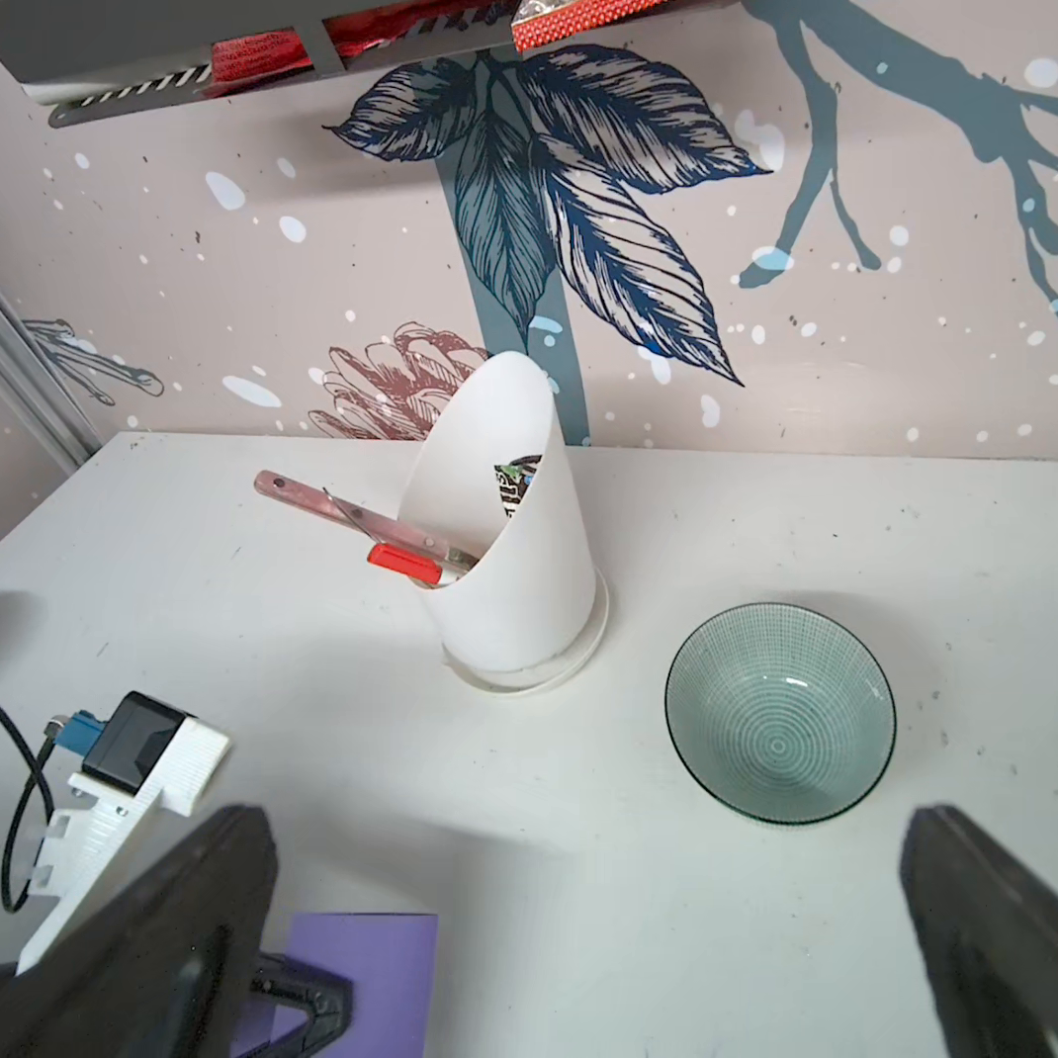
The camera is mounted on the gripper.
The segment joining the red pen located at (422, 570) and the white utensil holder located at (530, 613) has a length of 6.7 cm.
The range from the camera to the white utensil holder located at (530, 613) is 38.5 cm.
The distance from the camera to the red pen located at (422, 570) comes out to 38.5 cm.
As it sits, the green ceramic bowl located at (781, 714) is 5.3 cm tall.
